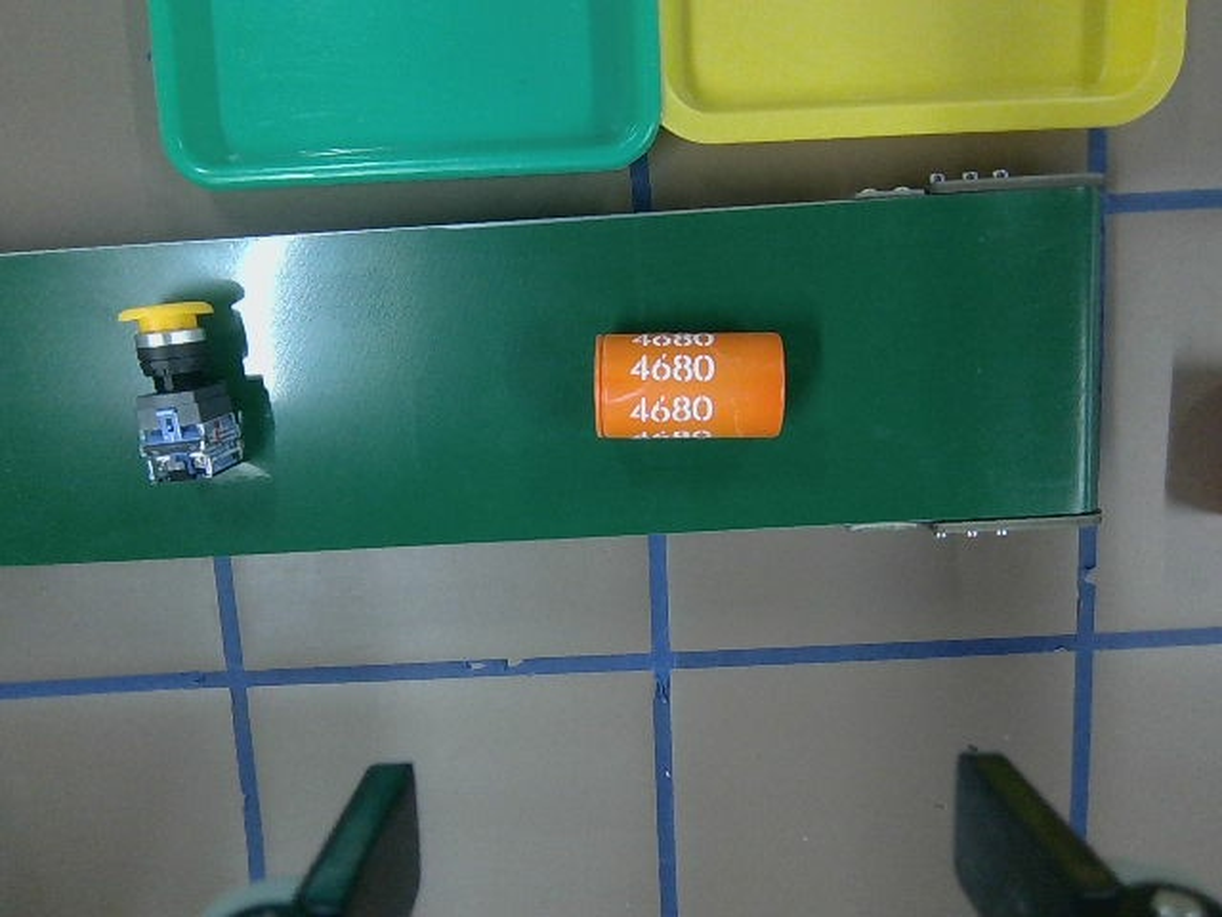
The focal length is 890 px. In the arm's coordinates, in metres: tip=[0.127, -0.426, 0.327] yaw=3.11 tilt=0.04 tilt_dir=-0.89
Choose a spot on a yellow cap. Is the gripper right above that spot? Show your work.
Yellow cap: pixel (172, 316)
Going straight down, the gripper lands at: (656, 535)
Gap right in the image ≈ -0.213 m
Gap up in the image ≈ 0.106 m
Image right, in the arm's axes = (cos(yaw), sin(yaw)) = (cos(3.11), sin(3.11)) = (-1.000, 0.032)
Image up, in the arm's axes = (-sin(yaw), cos(yaw)) = (-0.032, -1.000)
Move = gap right · image right + gap up · image up = -0.213 · (-1.000, 0.032) + 0.106 · (-0.032, -1.000) = (0.210, -0.113) m
Target = tip + move = (0.127, -0.426) + (0.210, -0.113) = (0.337, -0.539) m
Distance to move = √(0.210² + (-0.113)²) = 0.238 m
Lined up (within 0.02 m)? 0.238 ≥ 0.02, so no
